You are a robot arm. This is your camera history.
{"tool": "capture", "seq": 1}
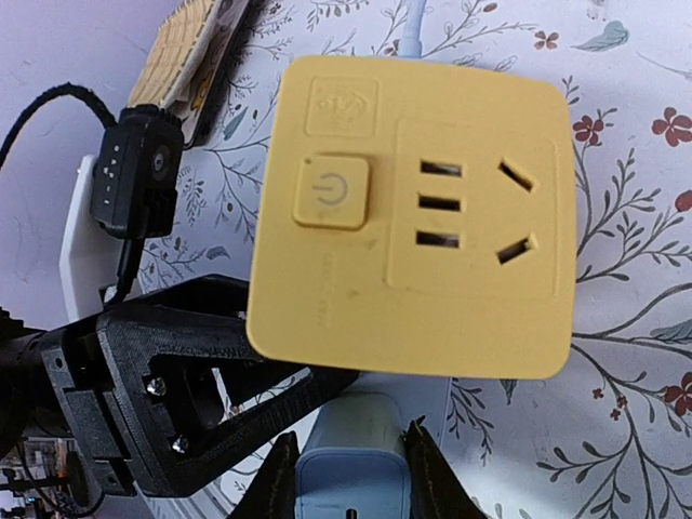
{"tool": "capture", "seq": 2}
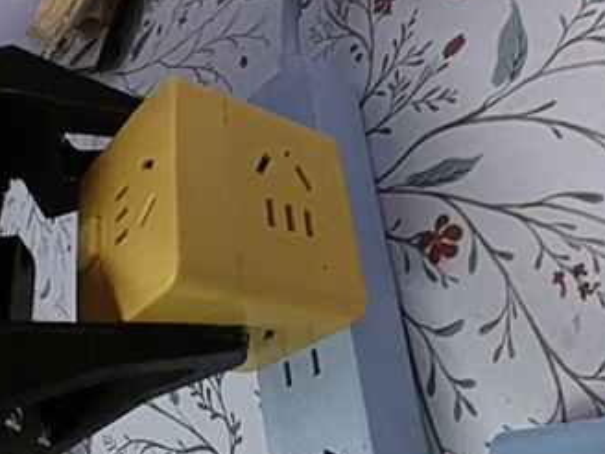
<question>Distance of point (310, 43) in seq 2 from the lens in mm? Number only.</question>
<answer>265</answer>
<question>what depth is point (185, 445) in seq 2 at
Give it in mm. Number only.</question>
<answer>270</answer>
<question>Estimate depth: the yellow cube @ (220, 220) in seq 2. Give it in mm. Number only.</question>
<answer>143</answer>
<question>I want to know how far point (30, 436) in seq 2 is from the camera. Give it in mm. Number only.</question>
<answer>157</answer>
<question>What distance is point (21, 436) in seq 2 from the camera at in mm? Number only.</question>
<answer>153</answer>
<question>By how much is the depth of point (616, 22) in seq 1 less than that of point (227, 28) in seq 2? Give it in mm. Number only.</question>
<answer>220</answer>
